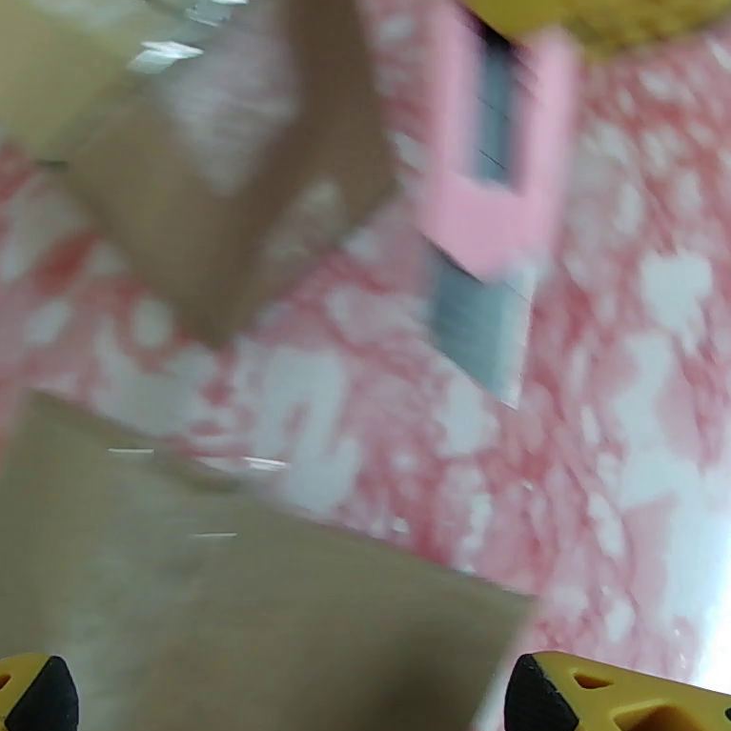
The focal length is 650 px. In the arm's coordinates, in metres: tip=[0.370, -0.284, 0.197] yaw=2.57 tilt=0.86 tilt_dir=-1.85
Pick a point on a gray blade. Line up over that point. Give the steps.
Gray blade: at (480, 323)
Where the gripper would land: (396, 615)
Error right in the image ≈ 0.039 m
Error up in the image ≈ 0.058 m
Image right, in the arm's axes = (cos(yaw), sin(yaw)) = (cos(2.57), sin(2.57)) = (-0.841, 0.541)
Image up, in the arm's axes = (-sin(yaw), cos(yaw)) = (-0.541, -0.841)
Move = error right × image right + error up × image up = 0.039 × (-0.841, 0.541) + 0.058 × (-0.541, -0.841) = (-0.064, -0.028) m
Target = tip + move = (0.370, -0.284) + (-0.064, -0.028) = (0.306, -0.312) m
Distance to move = √((-0.064)² + (-0.028)²) = 0.070 m
Lined up to begin with (within 0.02 m)? 0.070 ≥ 0.02, so no
